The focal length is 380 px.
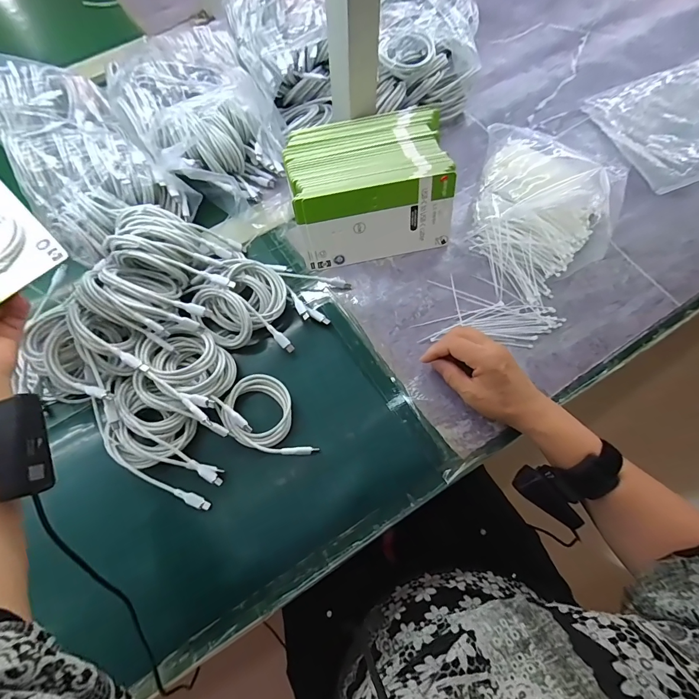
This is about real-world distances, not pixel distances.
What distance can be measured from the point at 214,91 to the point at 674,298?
0.64 m

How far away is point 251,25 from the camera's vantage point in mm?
554

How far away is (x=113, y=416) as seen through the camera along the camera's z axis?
40.6cm

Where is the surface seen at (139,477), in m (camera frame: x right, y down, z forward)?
(-0.228, 0.139, 0.407)

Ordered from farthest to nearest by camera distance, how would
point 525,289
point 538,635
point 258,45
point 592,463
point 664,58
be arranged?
point 664,58
point 258,45
point 525,289
point 592,463
point 538,635

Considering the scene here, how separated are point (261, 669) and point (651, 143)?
3.722ft

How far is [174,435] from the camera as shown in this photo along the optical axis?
0.43 metres

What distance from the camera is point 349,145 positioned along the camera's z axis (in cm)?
45.7

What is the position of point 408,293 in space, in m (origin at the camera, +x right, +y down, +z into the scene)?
(0.076, -0.072, 0.483)

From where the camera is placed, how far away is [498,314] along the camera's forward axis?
1.526ft

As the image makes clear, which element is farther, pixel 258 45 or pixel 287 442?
pixel 258 45

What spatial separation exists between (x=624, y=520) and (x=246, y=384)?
1.331ft

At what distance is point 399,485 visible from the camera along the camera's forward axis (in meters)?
0.41

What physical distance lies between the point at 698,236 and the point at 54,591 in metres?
0.87

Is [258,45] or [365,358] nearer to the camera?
[365,358]

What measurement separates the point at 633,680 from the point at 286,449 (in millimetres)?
311

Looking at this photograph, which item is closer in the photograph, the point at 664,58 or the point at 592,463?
the point at 592,463

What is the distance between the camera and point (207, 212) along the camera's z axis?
0.52m

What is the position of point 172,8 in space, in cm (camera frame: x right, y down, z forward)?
(-34.0, -65.7, 72.5)

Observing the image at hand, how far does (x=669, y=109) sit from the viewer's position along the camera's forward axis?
563 mm

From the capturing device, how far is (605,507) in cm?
36.3

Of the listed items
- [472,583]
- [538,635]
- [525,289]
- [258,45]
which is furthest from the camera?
[258,45]

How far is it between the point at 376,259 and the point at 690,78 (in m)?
0.59
